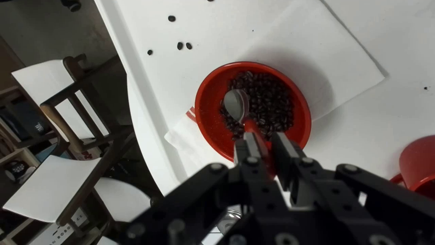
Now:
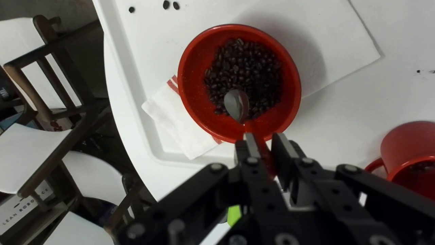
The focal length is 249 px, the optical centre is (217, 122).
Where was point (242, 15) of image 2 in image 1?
[249, 51]
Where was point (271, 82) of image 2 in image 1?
[282, 108]
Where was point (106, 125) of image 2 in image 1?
[132, 149]
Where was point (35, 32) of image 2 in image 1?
[66, 72]
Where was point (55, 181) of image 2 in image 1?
[89, 207]
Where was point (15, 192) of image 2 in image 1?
[54, 221]
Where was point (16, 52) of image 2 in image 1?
[50, 90]
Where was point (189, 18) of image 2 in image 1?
[201, 55]
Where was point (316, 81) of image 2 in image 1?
[325, 104]
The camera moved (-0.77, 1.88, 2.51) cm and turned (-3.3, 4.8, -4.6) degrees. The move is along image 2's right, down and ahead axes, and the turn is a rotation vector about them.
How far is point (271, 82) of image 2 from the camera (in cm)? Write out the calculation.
Same point in image 1: (282, 108)
Lens distortion: small
With the camera's turn undone = (282, 108) rotated by (3.3, -4.8, 4.6) degrees = (262, 98)
Parallax in y = 98 − 82 = 16 px
Pixels from centre = 98 − 122 = -24 px
Depth = (focal length × move down − pixels from centre × move ahead) / parallax = (249 × 1.88 − (-24) × 2.51) / 16 = (468.12 − (-60.24)) / 16 = 528.36 / 16 = 33.0 cm
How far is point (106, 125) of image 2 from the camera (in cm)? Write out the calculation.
Same point in image 1: (132, 149)
Lens distortion: small
With the camera's turn undone = (132, 149) rotated by (3.3, -4.8, 4.6) degrees = (107, 127)
Parallax in y = 127 − 125 = 2 px, too small to triangulate
Estimated depth ≈ 174.2 cm
